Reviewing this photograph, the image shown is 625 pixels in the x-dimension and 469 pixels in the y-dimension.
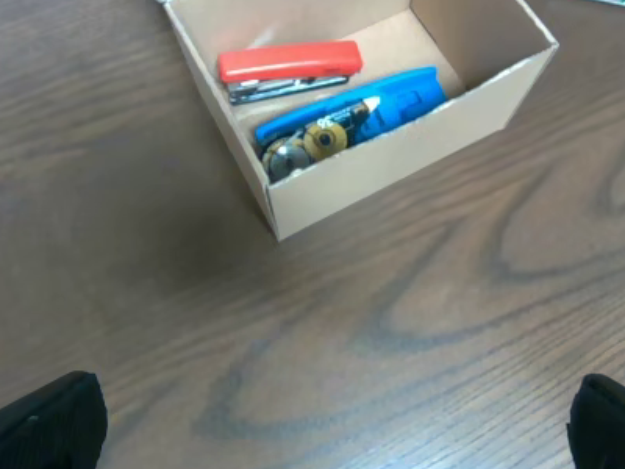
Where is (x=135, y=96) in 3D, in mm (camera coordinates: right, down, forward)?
(-136, -106, 391)

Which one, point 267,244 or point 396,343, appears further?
point 267,244

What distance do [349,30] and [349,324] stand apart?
0.757 ft

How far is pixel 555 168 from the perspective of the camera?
36.6 cm

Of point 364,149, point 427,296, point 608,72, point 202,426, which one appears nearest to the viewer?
point 364,149

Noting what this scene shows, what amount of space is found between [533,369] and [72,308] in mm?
305

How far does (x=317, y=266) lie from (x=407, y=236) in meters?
0.065

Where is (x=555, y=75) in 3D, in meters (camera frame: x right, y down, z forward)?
(0.193, -0.126, 0.390)

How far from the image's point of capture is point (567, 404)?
317 millimetres

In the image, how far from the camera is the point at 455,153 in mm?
371

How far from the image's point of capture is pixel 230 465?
0.312 m

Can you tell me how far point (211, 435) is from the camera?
31.7 cm

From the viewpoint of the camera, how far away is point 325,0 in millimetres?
357

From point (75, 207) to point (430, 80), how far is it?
0.271 meters

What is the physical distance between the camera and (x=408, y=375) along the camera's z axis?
32.4 cm

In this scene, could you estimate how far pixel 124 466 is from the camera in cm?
31.3

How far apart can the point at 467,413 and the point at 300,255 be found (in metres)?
0.148

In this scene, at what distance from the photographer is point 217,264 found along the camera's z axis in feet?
1.147

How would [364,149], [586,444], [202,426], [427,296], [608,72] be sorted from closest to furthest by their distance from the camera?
[586,444] < [364,149] < [202,426] < [427,296] < [608,72]

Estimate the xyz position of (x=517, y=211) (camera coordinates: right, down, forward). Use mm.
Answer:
(147, -16, 356)

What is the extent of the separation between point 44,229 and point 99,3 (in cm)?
19.6

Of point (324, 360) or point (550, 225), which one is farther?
point (550, 225)
